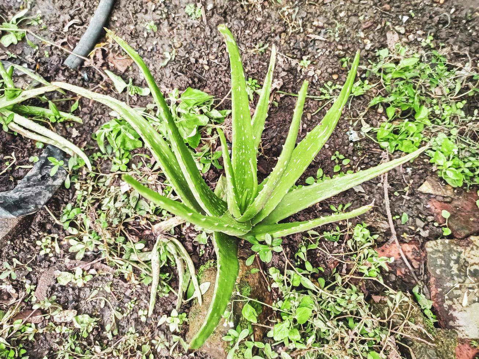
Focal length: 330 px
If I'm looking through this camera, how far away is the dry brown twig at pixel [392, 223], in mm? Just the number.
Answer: 498
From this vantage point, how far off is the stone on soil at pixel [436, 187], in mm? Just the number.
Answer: 502
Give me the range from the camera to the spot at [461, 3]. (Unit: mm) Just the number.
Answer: 536
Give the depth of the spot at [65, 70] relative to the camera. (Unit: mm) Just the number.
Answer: 557
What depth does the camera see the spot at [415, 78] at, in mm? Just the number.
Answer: 534
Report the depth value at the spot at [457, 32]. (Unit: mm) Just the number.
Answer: 536
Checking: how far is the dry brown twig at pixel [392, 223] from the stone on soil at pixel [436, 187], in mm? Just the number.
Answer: 88
